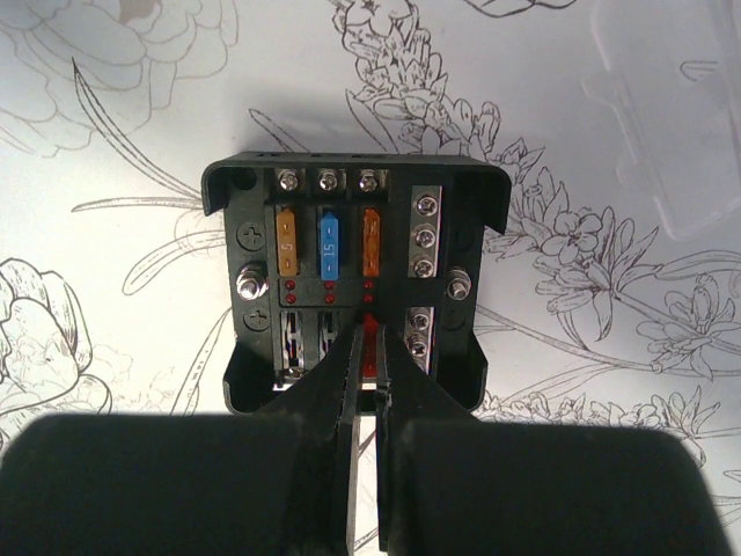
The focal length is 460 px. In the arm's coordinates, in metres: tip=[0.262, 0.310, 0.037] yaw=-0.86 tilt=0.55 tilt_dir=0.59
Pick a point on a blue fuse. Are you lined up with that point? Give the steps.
Blue fuse: pixel (330, 225)
Going straight down, the gripper lands at: (354, 301)
Offset right in the picture ≈ -0.008 m
Offset up in the picture ≈ 0.036 m
Picture right, in the arm's axes = (cos(yaw), sin(yaw)) = (cos(-0.86), sin(-0.86)) = (0.652, -0.758)
Picture up, in the arm's axes = (-sin(yaw), cos(yaw)) = (0.758, 0.652)
Move = offset right × picture right + offset up × picture up = -0.008 × (0.652, -0.758) + 0.036 × (0.758, 0.652) = (0.022, 0.030) m
Goal = tip + move = (0.262, 0.310) + (0.022, 0.030) = (0.284, 0.340) m
Length of the move = √(0.022² + 0.030²) = 0.037 m
Lined up (within 0.02 m)? 0.037 ≥ 0.02, so no
